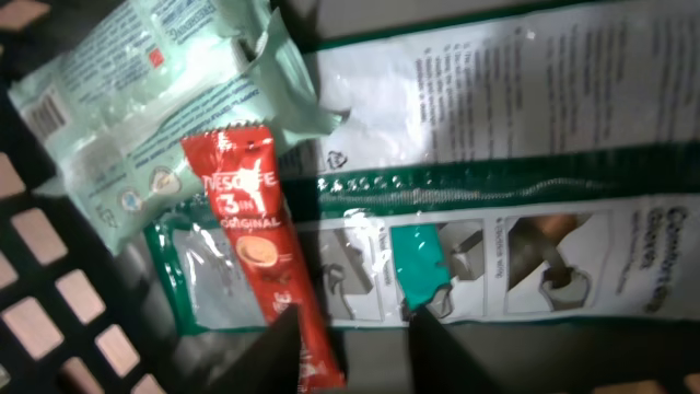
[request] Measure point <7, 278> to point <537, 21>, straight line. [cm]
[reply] About 24.0 cm
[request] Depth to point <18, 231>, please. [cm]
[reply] About 16.2 cm
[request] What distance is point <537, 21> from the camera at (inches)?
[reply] About 4.9 in
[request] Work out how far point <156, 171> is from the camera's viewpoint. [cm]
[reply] About 13.7 cm
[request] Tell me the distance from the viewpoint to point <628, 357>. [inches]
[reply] About 6.5 in
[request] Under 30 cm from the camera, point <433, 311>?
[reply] Yes
